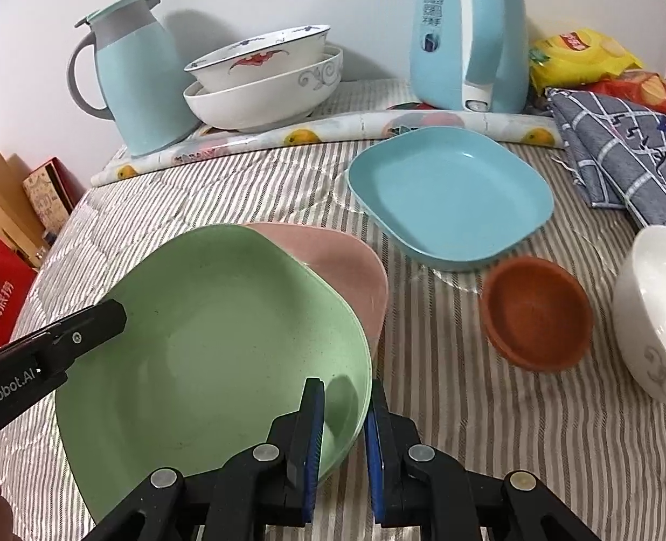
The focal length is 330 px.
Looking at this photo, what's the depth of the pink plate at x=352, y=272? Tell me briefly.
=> Roughly 19.3 cm from the viewpoint.
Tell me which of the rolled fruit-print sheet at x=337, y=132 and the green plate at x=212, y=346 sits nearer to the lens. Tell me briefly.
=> The green plate, by the look of it.
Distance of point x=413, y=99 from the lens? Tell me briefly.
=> Its depth is about 37.0 cm.
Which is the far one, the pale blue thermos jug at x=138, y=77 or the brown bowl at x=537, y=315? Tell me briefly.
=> the pale blue thermos jug
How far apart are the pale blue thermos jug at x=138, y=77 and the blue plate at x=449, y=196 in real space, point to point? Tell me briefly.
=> My estimate is 39.7 cm.
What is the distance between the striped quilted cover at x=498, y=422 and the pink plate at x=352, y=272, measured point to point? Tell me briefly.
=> Somewhere around 11.9 cm.
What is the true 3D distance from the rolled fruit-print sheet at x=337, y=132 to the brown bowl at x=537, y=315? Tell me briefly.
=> ~24.6 cm
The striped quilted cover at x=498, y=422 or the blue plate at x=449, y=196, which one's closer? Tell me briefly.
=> The striped quilted cover is closer.
